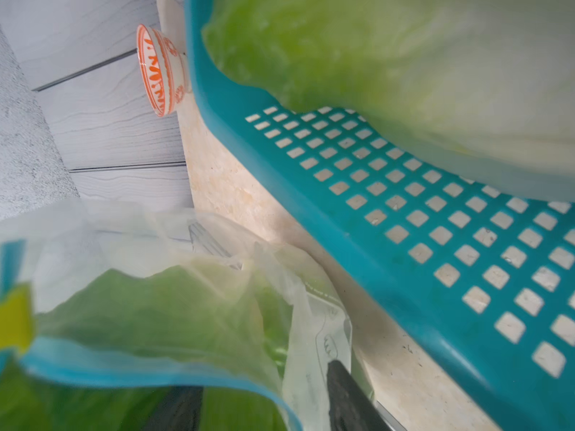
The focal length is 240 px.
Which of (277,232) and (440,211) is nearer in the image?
(440,211)

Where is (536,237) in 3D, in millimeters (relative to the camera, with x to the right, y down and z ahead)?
(98, 9, 104)

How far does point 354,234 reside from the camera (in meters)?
0.100

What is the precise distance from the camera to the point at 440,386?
0.680 feet

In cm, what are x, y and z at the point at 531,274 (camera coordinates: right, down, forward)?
(8.9, 2.0, 9.6)

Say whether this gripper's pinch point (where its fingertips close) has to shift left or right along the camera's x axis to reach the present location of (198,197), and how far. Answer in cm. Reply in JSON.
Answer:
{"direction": "left", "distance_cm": 19.2}

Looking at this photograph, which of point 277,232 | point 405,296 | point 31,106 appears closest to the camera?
point 405,296

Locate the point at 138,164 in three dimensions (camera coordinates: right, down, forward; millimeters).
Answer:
(-324, -102, 501)

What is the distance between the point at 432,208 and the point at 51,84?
57.0cm

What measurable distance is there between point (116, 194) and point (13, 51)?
0.249 meters

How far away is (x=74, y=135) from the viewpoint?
419mm

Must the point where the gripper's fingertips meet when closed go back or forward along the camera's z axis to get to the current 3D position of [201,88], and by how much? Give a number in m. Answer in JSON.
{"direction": "forward", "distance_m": 0.045}

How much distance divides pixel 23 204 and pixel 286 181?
0.565 m

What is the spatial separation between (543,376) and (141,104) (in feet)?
1.938

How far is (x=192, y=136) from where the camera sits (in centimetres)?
45.1

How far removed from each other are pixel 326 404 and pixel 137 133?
546 mm

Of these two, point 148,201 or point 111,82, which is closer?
point 111,82

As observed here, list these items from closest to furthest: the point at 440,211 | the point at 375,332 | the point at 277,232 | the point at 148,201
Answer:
1. the point at 440,211
2. the point at 375,332
3. the point at 277,232
4. the point at 148,201

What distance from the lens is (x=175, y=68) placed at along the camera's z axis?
339mm

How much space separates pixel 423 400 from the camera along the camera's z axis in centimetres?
22.4

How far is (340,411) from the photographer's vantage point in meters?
0.075

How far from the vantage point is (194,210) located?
53.7cm

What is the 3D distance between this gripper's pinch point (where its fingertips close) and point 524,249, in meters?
0.108

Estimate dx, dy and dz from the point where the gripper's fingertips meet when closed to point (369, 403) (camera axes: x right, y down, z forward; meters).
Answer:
(0.032, -0.004, -0.022)

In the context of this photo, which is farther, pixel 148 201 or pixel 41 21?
pixel 148 201

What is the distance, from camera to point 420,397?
8.87 inches

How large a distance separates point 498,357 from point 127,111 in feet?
1.914
